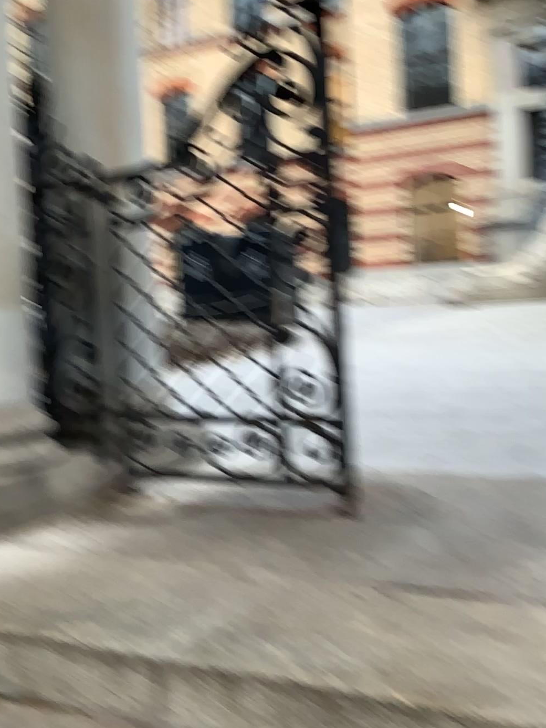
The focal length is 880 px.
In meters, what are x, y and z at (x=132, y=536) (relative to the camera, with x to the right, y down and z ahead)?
(-0.38, 0.47, 2.43)

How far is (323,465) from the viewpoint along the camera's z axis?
2759 millimetres

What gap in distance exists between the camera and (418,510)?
2583 mm

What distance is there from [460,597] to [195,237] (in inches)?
56.9

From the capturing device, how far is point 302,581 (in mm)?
2012

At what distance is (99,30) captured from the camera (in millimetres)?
3225

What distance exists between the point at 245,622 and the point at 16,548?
0.85 m

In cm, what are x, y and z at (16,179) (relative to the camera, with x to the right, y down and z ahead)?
(-81, -59, 275)

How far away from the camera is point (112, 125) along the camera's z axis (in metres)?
3.25

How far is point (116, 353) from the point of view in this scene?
331 centimetres

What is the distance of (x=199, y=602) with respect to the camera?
1901mm

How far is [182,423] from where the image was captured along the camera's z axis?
10.2 feet

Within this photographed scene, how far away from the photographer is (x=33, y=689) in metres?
1.78

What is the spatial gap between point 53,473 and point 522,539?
148 cm

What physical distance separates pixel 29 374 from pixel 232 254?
0.76 metres

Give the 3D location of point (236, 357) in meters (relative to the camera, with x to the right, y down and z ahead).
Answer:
(-0.12, -0.02, 2.80)
